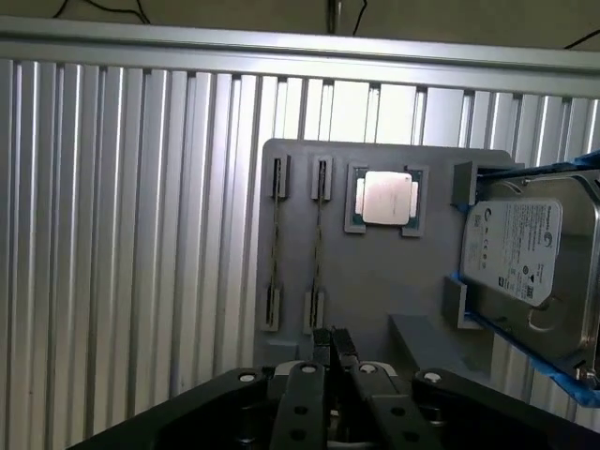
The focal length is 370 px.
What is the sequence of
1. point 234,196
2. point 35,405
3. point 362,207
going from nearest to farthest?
point 362,207 → point 234,196 → point 35,405

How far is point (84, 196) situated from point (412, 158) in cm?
29.2

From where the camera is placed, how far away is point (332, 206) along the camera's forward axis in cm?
31.3

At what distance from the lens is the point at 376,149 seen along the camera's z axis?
30.7 centimetres

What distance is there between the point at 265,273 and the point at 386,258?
10.4 cm

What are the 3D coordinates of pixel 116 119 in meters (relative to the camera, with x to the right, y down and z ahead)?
(-0.163, -0.098, 0.327)

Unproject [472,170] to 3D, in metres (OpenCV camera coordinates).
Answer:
(0.126, -0.043, 0.267)

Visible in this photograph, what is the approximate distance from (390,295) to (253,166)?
163 mm

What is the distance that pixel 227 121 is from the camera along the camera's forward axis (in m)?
0.323

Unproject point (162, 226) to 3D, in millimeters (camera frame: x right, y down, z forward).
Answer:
(-123, -3, 332)

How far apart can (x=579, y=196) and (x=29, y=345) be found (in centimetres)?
44.3

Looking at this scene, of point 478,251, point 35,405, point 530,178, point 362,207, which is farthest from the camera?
point 35,405

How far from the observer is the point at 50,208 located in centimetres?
33.6

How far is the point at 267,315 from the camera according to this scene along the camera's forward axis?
30.4 centimetres

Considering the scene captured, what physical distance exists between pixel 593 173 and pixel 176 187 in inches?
11.55

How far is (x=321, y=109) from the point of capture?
0.317 meters

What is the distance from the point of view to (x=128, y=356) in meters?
0.340

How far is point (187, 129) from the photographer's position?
1.073 ft

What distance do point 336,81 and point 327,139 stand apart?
0.049 m

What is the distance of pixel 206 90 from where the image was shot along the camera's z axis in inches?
12.64

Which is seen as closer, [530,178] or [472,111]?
[530,178]

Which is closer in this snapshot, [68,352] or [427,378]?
[427,378]

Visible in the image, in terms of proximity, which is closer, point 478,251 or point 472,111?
point 478,251
